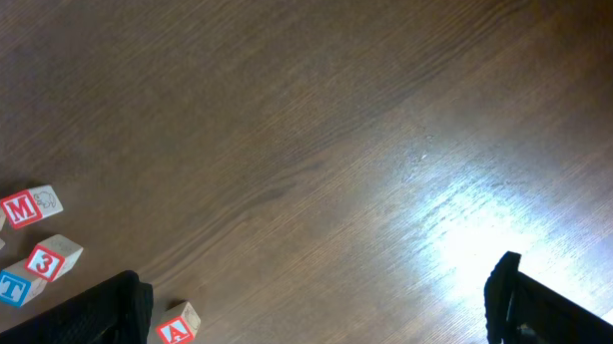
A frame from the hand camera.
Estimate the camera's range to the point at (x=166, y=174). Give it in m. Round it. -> approx. 0.34 metres
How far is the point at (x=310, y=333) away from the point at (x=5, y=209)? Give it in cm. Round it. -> approx. 33 centimetres
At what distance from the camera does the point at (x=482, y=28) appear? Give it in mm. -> approx. 348 millimetres
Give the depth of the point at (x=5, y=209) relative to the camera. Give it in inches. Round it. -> approx. 12 inches
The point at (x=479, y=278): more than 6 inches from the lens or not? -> yes
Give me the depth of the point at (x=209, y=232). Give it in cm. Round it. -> approx. 35 centimetres
